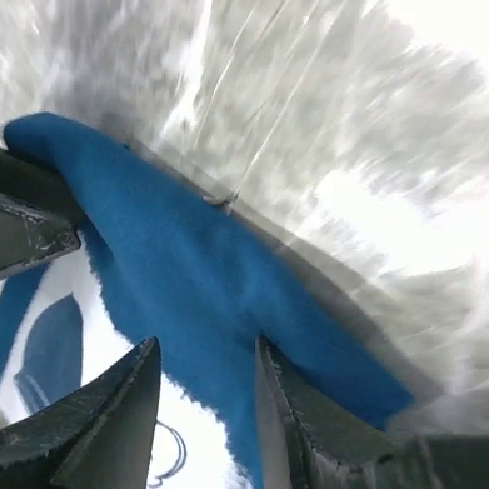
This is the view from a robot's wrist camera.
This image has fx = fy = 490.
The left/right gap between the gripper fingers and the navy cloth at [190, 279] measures 0.6 centimetres left.
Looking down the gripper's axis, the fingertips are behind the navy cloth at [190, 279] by 2.6 centimetres.
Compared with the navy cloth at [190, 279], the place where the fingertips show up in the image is lower.
